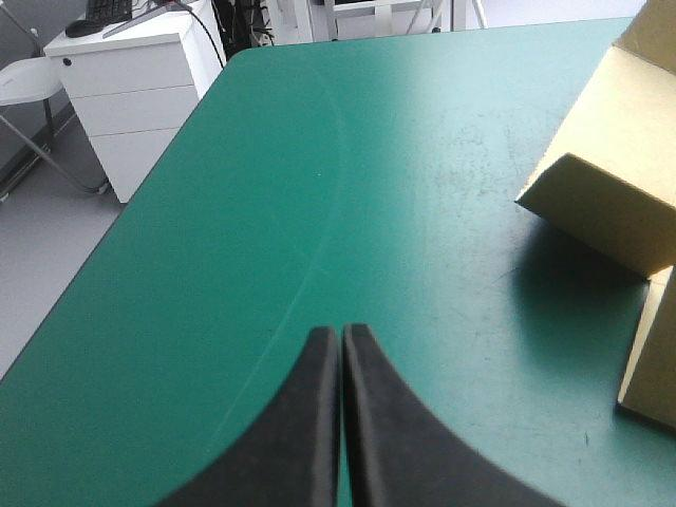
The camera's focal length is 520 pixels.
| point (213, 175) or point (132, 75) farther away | point (132, 75) |
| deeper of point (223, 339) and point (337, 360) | point (223, 339) |
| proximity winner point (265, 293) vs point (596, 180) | point (596, 180) |
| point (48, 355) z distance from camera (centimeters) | 37 |
